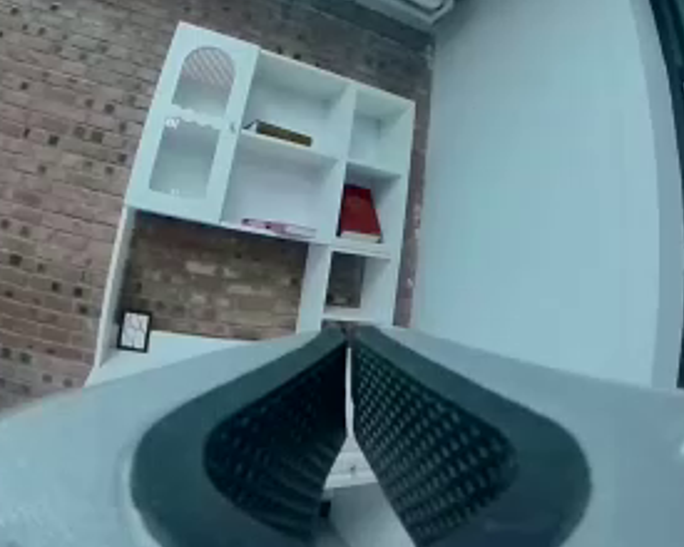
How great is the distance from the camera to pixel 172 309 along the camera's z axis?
1462mm

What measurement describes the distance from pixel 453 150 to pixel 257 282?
108.8 centimetres

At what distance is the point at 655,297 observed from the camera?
2.920 ft

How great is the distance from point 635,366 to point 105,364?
1561mm

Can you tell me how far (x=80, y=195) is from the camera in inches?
49.70

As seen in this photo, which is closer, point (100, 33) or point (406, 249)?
point (100, 33)

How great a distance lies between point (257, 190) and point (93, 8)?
3.474ft

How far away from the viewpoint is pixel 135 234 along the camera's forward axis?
1.365 meters

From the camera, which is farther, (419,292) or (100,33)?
(419,292)

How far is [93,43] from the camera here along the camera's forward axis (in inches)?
46.03

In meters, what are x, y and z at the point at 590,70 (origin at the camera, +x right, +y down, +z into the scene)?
(0.876, -0.643, 1.014)

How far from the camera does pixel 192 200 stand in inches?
45.00

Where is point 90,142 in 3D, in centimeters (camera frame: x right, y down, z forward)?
(-97.8, -43.8, 124.4)

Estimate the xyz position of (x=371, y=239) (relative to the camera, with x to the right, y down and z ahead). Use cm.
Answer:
(11.6, -12.8, 148.5)

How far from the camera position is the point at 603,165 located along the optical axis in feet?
3.340

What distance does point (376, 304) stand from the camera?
1582 mm

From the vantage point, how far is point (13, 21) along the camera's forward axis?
1009 mm

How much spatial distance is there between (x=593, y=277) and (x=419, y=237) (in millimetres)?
954

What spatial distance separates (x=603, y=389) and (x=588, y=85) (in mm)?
1393

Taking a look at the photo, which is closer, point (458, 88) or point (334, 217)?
point (334, 217)

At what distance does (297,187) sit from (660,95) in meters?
1.399
